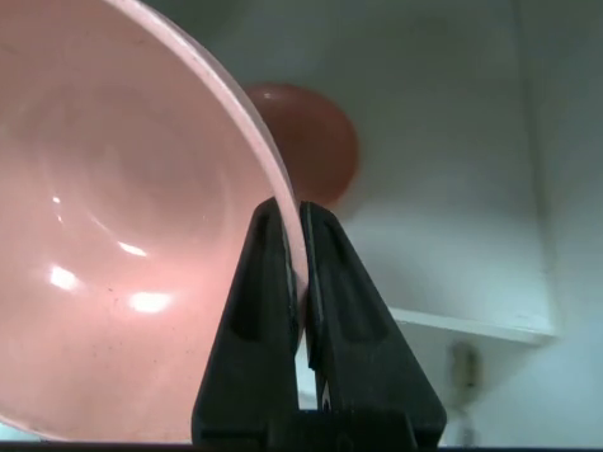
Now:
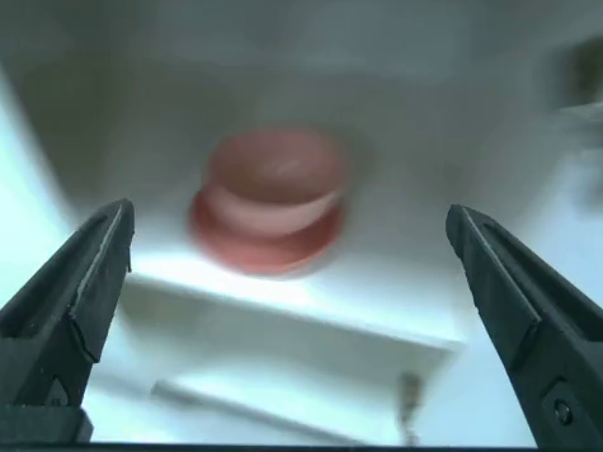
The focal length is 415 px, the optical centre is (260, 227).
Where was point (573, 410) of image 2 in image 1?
on the gripper
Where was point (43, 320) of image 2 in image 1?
on the gripper
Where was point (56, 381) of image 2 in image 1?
on the gripper
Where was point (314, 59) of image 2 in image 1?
out of view
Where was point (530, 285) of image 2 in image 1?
on the gripper
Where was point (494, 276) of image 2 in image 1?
on the gripper
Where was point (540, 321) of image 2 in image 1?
on the gripper
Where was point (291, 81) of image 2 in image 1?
out of view
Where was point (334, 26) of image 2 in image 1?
out of view
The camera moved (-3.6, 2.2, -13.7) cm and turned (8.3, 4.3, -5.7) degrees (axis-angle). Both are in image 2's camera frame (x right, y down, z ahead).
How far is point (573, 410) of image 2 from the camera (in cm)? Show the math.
Match in image 1: it moves with the camera, so can't triangulate
Depth by eye ≈ 7.3 cm
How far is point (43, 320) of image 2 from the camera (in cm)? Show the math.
Match in image 1: it moves with the camera, so can't triangulate
Depth by eye ≈ 8.1 cm
